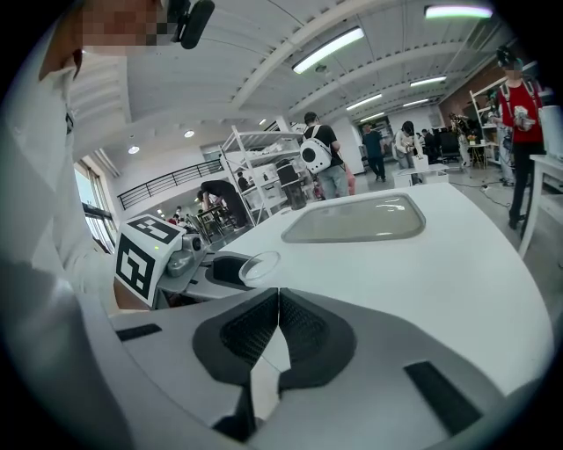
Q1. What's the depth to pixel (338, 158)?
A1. 1621 mm

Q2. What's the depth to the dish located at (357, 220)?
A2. 325 mm

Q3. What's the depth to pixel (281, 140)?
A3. 2573 mm

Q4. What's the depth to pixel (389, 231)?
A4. 227 mm

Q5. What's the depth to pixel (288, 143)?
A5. 2736 mm

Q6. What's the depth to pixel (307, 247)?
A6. 316 mm

